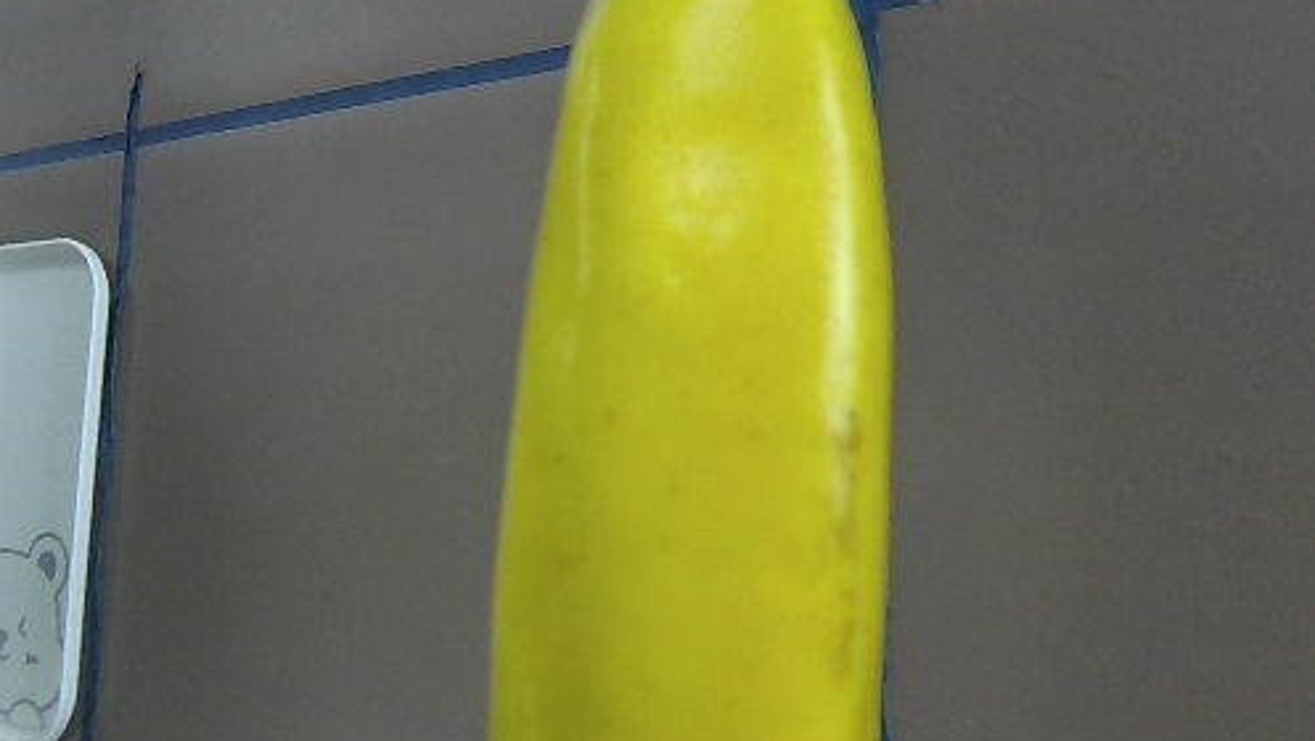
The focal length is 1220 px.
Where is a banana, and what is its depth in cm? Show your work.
Position in the image: (691, 575)
Edge pixels: (518, 399), (888, 413)
Size in the image = √((888 − 518)² + (413 − 399)²) = 370 px
True size ≈ 3.8 cm
Distance = focal length × true size / size in the image = 1220 × 3.8 / 370 = 12.5 cm
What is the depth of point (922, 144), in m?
0.429
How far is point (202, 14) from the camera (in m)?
0.639
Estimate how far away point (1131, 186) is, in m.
0.391
